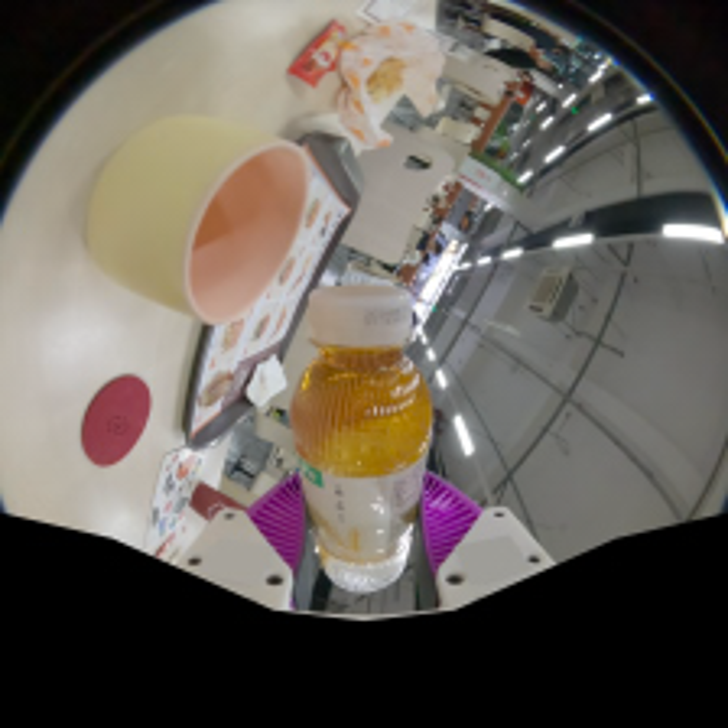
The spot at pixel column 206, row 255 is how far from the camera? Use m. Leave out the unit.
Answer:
0.131
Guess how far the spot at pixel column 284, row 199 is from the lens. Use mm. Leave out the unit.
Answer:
124
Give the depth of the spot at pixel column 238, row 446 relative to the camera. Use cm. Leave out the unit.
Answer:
392.0
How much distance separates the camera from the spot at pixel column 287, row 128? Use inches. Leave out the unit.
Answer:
7.0
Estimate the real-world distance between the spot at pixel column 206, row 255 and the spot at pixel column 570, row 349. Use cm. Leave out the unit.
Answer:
483.8
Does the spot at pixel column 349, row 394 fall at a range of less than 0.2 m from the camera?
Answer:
yes
